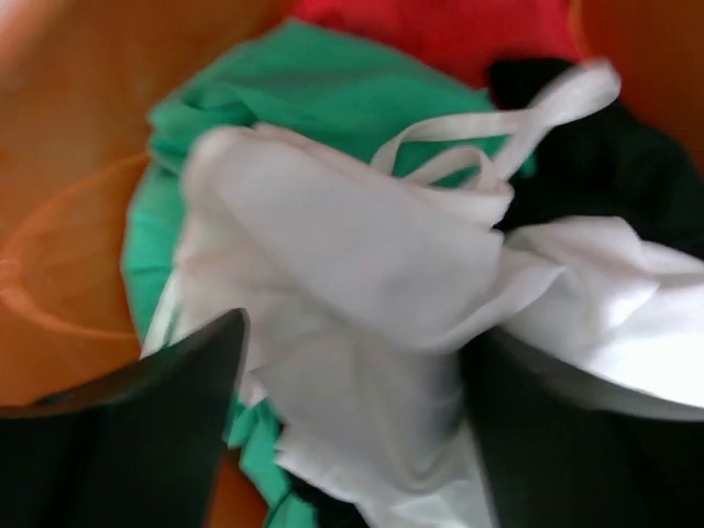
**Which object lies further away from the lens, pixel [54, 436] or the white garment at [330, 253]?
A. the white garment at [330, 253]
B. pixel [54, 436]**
A

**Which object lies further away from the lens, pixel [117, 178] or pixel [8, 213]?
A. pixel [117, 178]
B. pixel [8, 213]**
A

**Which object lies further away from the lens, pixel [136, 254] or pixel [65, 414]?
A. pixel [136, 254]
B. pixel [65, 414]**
A

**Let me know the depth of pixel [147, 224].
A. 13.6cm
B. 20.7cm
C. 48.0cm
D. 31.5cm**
B

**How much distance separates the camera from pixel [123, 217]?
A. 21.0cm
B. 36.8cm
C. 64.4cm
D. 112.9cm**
A

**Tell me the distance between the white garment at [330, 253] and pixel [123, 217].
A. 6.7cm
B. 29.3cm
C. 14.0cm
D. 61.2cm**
C

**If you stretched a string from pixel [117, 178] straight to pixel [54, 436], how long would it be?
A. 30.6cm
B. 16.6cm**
B

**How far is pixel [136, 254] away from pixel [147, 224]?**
1.7cm

